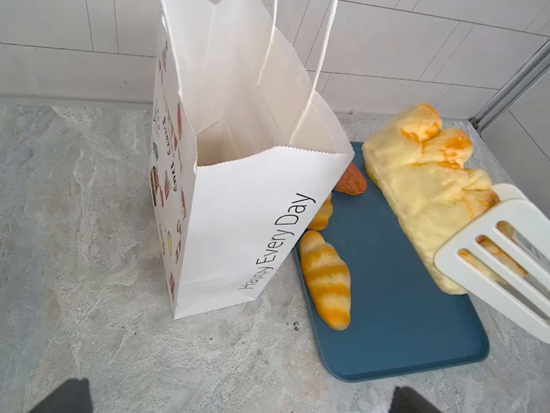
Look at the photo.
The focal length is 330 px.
how far apart the tray at (396,327) and the braided fake bread at (421,186)
(in cm) Digits only. 35.2
how far apart the spot at (201,4) and the croissant at (326,282)
(in cm) Digits only. 33.8
how far apart the spot at (474,232) and the spot at (450,286)
(in cm) Digits only. 3.9
how far apart the spot at (387,292) and the spot at (494,396)
(in cm) Digits only. 18.3
how far apart the spot at (385,258) and the spot at (505,234)
(in cm) Digits only. 36.2
How far is the croissant at (326,282) from where the picture was taken in cm? Digits only. 44.8
Is the braided fake bread at (421,186) out past 40 centimetres from the camera? no
